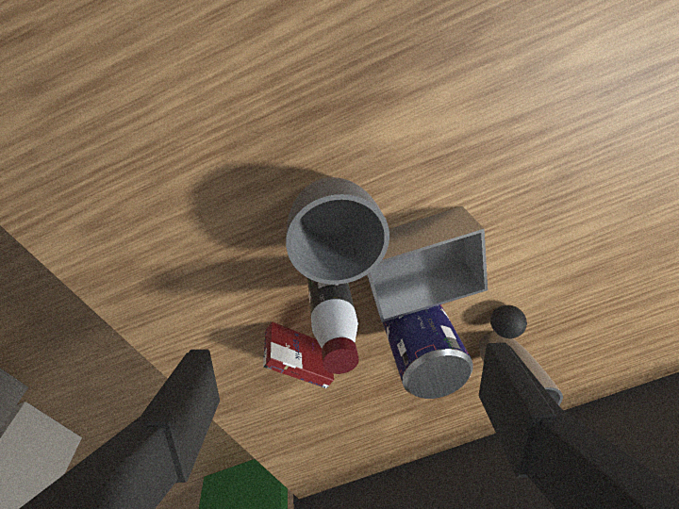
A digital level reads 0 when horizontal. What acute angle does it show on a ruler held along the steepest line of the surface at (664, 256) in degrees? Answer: 0 degrees
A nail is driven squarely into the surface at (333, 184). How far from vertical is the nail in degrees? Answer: 84 degrees
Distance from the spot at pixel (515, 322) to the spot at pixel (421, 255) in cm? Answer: 15.1 cm
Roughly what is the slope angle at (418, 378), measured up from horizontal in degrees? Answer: 0 degrees
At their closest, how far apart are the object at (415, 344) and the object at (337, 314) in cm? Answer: 6.6 cm
